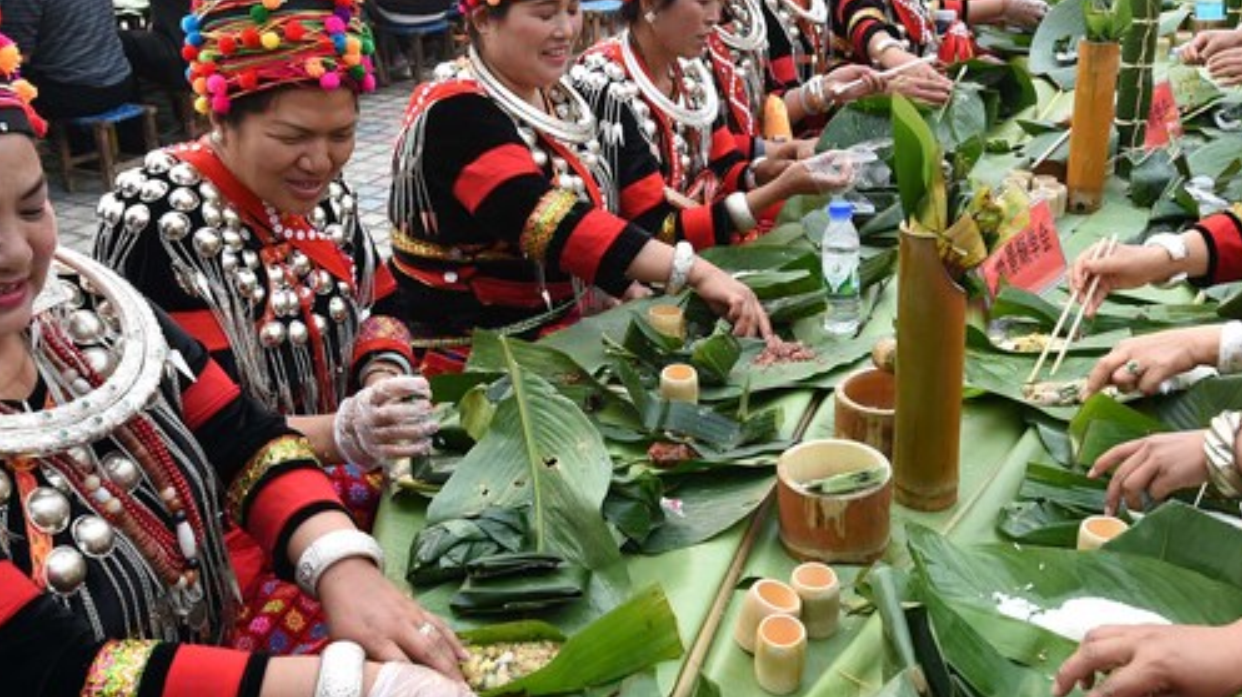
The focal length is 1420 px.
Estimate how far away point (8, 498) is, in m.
1.345
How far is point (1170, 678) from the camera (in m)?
1.203
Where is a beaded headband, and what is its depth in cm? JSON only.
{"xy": [276, 16], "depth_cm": 175.8}
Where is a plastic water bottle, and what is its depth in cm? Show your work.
Pixel: (840, 271)
Endpoints: (840, 201), (843, 333)
Span in pixels = √((843 - 840)² + (333 - 201)²) = 132 px
Real span ≈ 18.7 cm
Depth = focal length × real span / span in pixels = 1420 × 18.7 / 132 = 201.2 cm
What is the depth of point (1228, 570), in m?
1.375
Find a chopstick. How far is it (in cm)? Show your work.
Pixel: (1070, 321)
Endpoints: (1028, 383), (1113, 238)
Span in pixels = √((1113 - 1028)² + (383 - 238)²) = 168 px
Real span ≈ 22.6 cm
Depth = focal length × real span / span in pixels = 1420 × 22.6 / 168 = 191.0 cm
